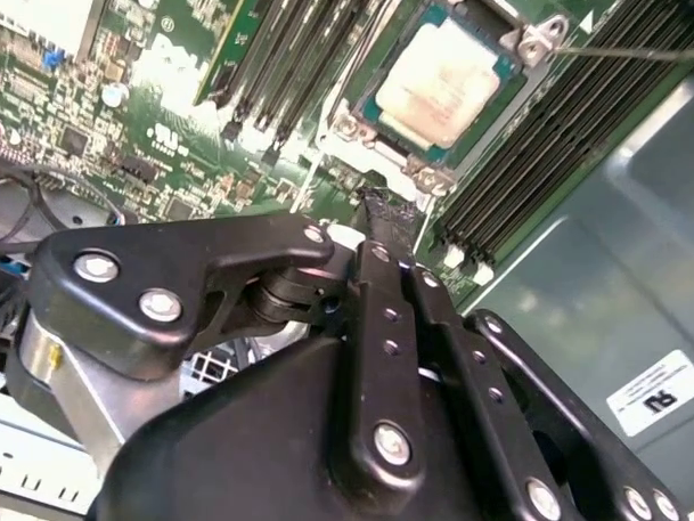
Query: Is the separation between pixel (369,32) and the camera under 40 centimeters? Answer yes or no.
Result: yes
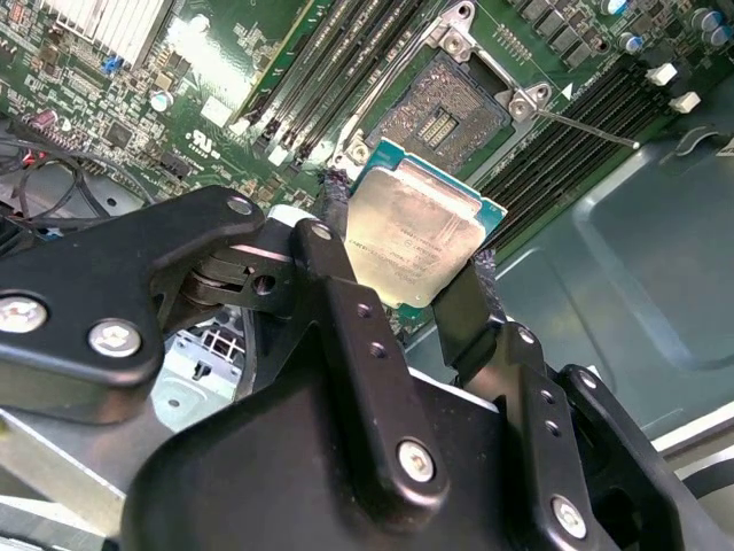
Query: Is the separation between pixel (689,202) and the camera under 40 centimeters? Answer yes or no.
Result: yes
